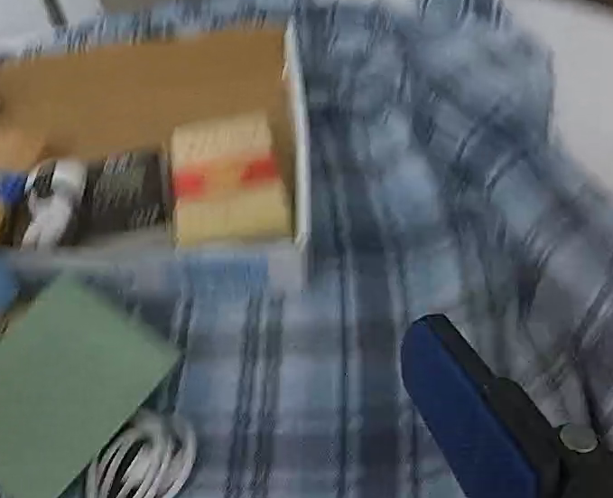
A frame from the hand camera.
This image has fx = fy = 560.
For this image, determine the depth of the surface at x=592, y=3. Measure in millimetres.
1752 mm
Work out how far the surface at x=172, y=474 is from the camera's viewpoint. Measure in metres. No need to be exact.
0.21 m
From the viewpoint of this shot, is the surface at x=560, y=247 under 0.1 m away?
No
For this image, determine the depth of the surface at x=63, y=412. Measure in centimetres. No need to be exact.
21 cm
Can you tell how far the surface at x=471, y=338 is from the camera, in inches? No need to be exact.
9 in
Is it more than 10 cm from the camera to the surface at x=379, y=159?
Yes
